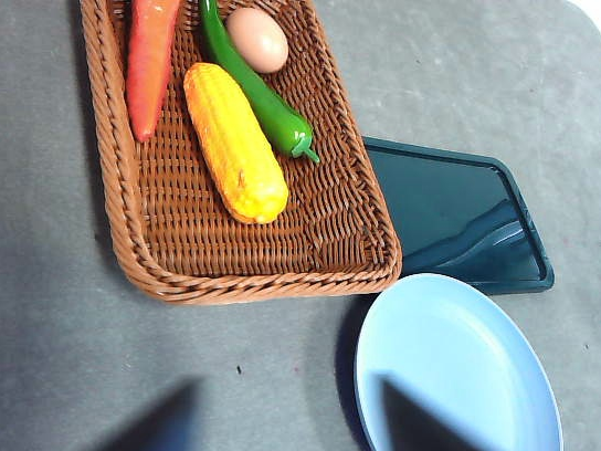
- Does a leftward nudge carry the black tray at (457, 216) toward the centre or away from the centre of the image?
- toward the centre
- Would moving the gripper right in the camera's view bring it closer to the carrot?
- no
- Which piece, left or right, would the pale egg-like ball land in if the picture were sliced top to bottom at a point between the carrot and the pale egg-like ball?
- right
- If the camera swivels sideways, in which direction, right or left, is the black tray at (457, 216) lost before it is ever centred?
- left
